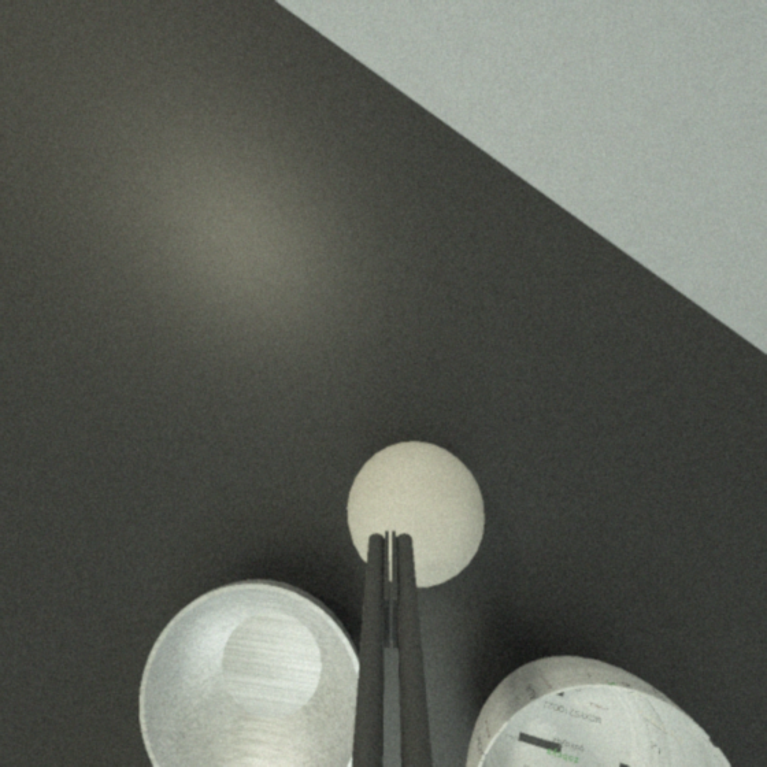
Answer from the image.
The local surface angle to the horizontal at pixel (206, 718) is 32 deg.
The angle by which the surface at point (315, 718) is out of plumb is 62 deg.
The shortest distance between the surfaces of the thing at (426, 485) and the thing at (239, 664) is 4 centimeters.
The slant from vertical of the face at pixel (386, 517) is 66 deg.
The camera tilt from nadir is 5 deg.
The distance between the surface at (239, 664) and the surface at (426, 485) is 16 centimeters.
